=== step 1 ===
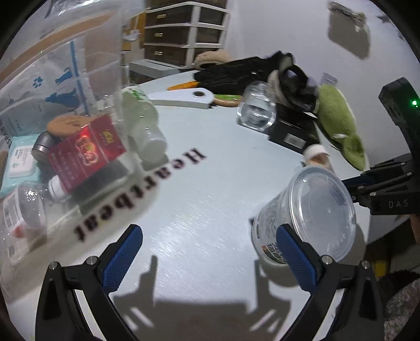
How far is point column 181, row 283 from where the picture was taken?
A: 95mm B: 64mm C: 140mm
C

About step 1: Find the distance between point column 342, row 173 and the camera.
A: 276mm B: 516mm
A

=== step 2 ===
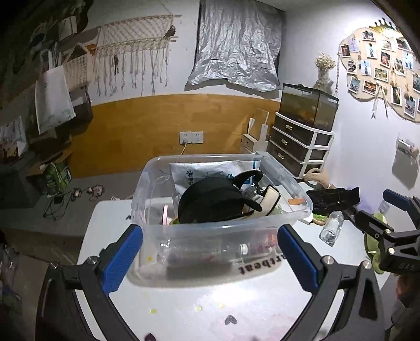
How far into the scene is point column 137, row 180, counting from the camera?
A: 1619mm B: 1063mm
B

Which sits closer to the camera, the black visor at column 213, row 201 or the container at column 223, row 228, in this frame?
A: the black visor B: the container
B

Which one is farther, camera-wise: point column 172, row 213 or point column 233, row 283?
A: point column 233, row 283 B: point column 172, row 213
B

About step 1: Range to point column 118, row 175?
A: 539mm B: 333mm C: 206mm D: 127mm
C

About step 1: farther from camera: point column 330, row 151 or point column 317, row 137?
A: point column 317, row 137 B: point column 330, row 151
B

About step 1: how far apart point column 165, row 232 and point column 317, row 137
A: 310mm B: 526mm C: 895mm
A

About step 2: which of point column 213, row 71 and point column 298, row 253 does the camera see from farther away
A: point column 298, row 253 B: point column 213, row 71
B

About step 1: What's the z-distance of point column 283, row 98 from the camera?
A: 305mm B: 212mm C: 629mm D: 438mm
A

